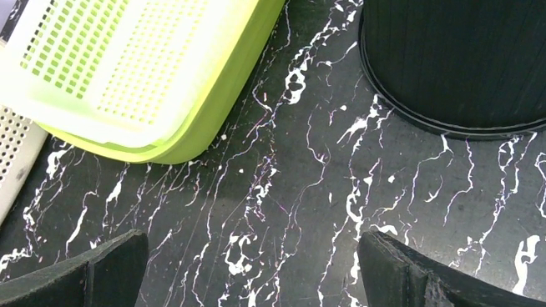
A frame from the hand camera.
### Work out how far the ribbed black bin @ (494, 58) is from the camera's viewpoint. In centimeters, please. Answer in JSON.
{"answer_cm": 23.4}

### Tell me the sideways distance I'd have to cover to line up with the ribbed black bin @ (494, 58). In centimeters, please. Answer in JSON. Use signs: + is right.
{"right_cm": 15.6}

